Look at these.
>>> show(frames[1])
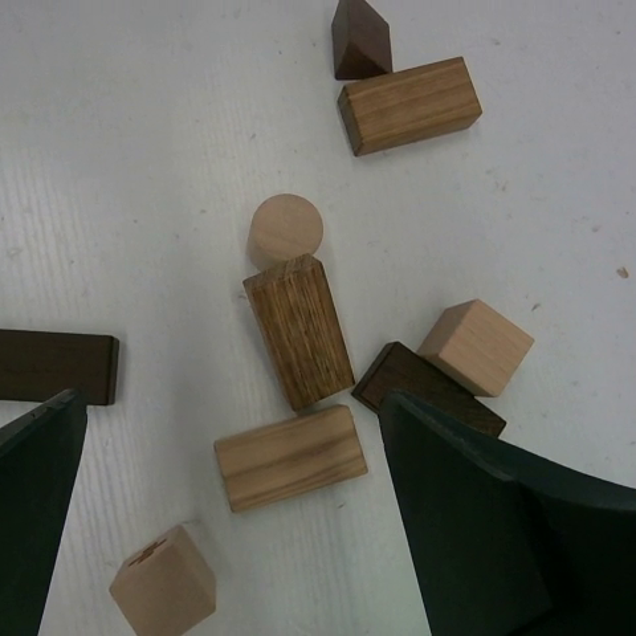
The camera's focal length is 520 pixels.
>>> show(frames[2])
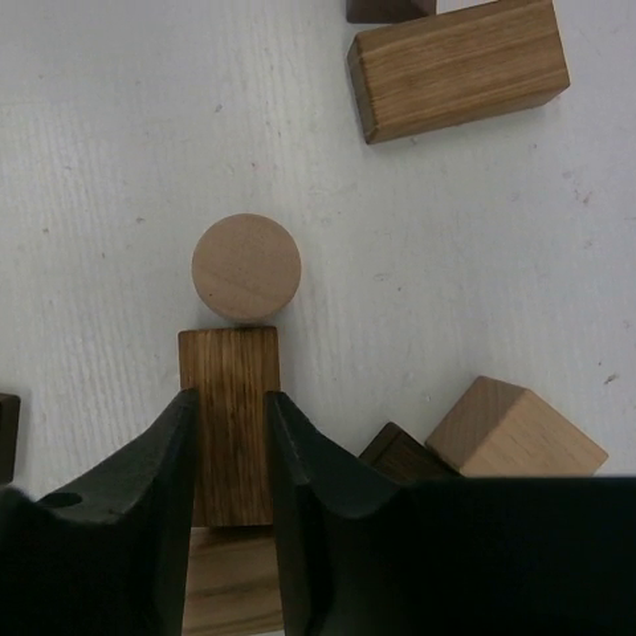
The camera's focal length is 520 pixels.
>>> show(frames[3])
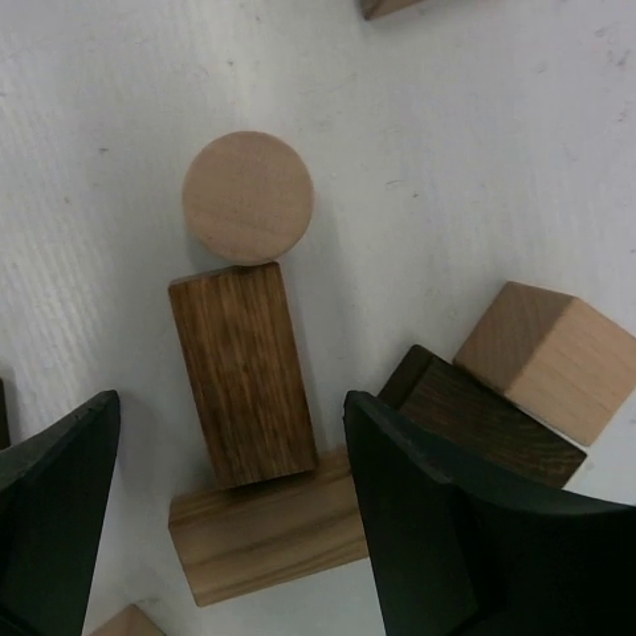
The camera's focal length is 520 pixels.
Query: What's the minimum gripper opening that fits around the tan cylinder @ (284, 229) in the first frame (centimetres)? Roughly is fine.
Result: Somewhere near 3 cm.
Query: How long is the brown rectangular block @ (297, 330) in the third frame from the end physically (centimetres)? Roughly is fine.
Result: I'd guess 6 cm.
